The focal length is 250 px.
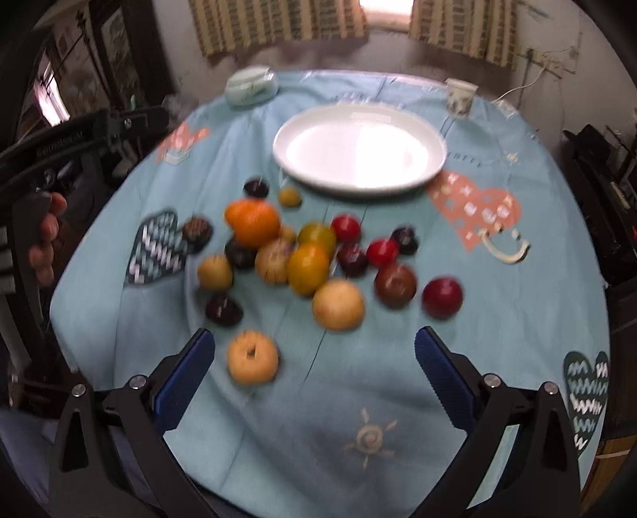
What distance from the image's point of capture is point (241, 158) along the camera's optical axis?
0.363 meters

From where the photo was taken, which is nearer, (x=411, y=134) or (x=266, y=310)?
(x=266, y=310)

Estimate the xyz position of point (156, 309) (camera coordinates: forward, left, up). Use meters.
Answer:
(0.231, 0.180, -0.055)

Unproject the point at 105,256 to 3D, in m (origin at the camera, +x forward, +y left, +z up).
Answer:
(0.285, 0.336, 0.006)

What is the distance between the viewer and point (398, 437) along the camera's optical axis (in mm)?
147

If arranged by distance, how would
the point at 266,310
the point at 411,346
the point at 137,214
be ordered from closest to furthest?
the point at 411,346
the point at 266,310
the point at 137,214

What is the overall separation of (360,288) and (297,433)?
141 mm

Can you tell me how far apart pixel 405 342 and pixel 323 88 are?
592mm

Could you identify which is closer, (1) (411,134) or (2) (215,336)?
(2) (215,336)

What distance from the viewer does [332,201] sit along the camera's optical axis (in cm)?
28.6

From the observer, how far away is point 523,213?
9.65 inches

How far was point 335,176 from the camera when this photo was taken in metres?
0.305

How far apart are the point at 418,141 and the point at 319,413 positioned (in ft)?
1.250

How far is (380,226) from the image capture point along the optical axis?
262 millimetres

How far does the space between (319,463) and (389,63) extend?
1296 millimetres

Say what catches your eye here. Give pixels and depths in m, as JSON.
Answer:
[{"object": "paper cup", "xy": [460, 96], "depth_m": 0.354}, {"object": "empty white plate", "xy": [360, 151], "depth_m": 0.334}, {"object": "yellow pear", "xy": [253, 362], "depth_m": 0.165}, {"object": "light blue tablecloth", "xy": [358, 398], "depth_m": 0.171}, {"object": "pale green lidded pot", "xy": [251, 85], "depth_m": 0.446}]

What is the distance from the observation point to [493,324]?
7.30 inches

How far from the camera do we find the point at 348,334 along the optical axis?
0.203m
